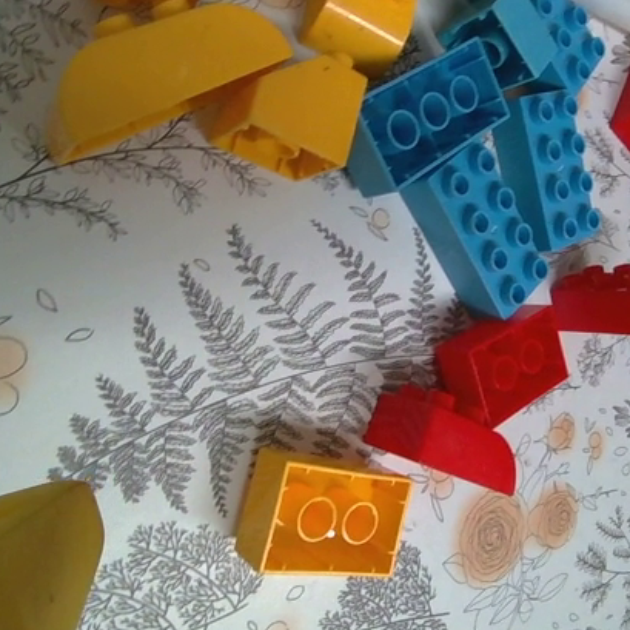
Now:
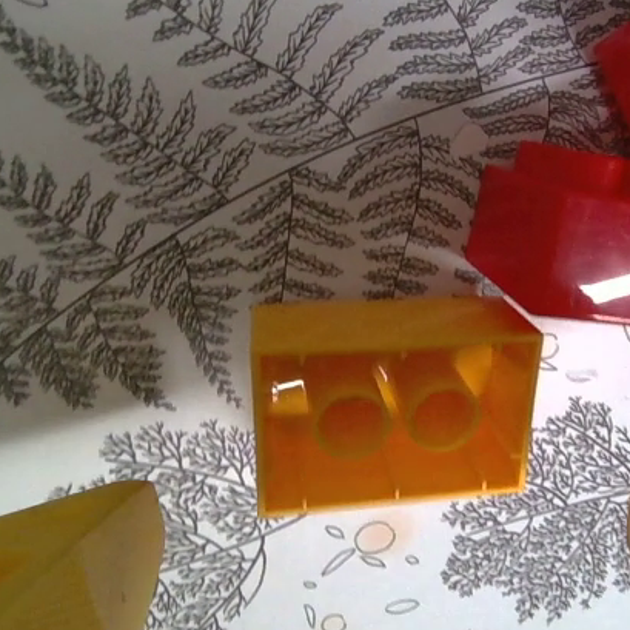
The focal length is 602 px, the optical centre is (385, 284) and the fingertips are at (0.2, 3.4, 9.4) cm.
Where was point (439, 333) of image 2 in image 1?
[366, 471]
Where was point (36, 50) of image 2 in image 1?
[195, 288]
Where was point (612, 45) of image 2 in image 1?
[445, 348]
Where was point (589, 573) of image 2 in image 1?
out of view
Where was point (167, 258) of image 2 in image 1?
[217, 411]
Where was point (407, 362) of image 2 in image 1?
[351, 485]
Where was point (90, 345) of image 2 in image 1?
[154, 458]
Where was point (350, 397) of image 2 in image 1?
[320, 501]
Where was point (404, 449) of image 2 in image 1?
[337, 540]
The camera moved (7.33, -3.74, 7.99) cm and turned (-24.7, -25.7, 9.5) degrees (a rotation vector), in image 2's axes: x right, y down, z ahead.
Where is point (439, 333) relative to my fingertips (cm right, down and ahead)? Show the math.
In image 1: (366, 471)
Lens distortion: small
With the camera's turn undone = (366, 471) rotated by (24.7, 25.7, -9.5) degrees = (662, 183)
Shift in x = 662 - 439 = 223 px
Pixels from centre = 662 - 385 = 277 px
Depth = (focal length * move right - pixels from centre * move ahead) / shift = (602 * 7.33 - 277 * 7.99) / 223 = (4412.66 - 2213.23) / 223 = 2199.43 / 223 = 9.9 cm
Right of the camera = (x - centre x) * depth / focal length = (439 - 385) * 9.9 / 602 = 0.9 cm
Down from the camera = (y - centre y) * depth / focal length = (333 - 284) * 9.9 / 602 = 0.8 cm
From the fingertips = (right, down, depth) - fingertips = (0.9, 0.8, 9.9) - (0.2, 3.4, 9.4) = (0.7, -2.6, 0.5) cm
If I closed now, would that point be between the fingertips? no
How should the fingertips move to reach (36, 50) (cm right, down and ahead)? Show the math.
In image 1: (195, 288)
Lens distortion: small
With the camera's turn undone = (195, 288) rotated by (24.7, 25.7, -9.5) degrees = (451, 25)
Shift in x = 451 - 36 = 415 px
Pixels from centre = 451 - 385 = 66 px
Depth = (focal length * move right - pixels from centre * move ahead) / shift = (602 * 7.33 - 66 * 7.99) / 415 = (4412.66 - 527.34) / 415 = 3885.32 / 415 = 9.4 cm
Right of the camera = (x - centre x) * depth / focal length = (36 - 385) * 9.4 / 602 = -5.4 cm
Down from the camera = (y - centre y) * depth / focal length = (50 - 284) * 9.4 / 602 = -3.7 cm
From the fingertips = (right, down, depth) - fingertips = (-5.4, -3.7, 9.4) - (0.2, 3.4, 9.4) = (-5.6, -7.1, 0.0) cm
If I closed now, would that point be between the fingertips? no
